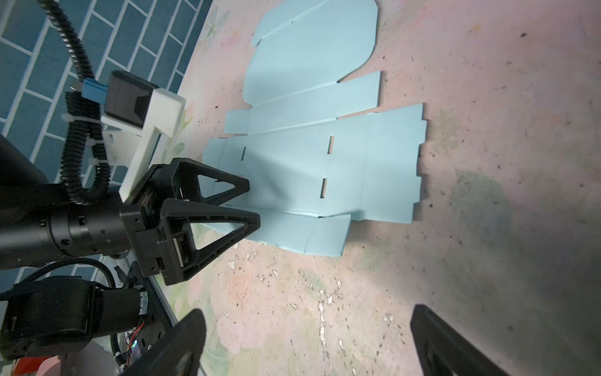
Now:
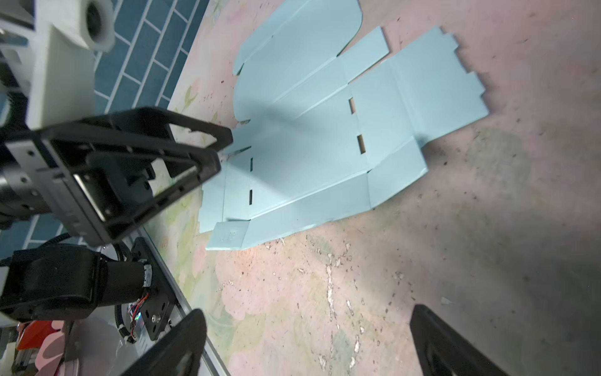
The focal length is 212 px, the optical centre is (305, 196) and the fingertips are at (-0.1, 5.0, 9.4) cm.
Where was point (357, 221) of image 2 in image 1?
[348, 259]
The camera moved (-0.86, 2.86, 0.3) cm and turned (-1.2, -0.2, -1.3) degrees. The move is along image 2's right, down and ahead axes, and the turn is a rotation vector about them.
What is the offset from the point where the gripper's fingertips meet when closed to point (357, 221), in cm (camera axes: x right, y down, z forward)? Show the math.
Match in image 1: (348, 259)
Lens distortion: small, but non-square pixels can throw off triangulation
Estimated depth ≈ 18.9 cm
Right of the camera = (x − centre x) × depth ÷ focal length = (357 − 305) × 18.9 ÷ 212 = 4.6 cm
Down from the camera = (y − centre y) × depth ÷ focal length = (221 − 196) × 18.9 ÷ 212 = 2.2 cm
From the fingertips = (right, down, depth) − fingertips = (4.6, 2.2, 18.9) − (-0.1, 5.0, 9.4) = (4.7, -2.8, 9.5) cm
Is that point where the fingertips would close? no
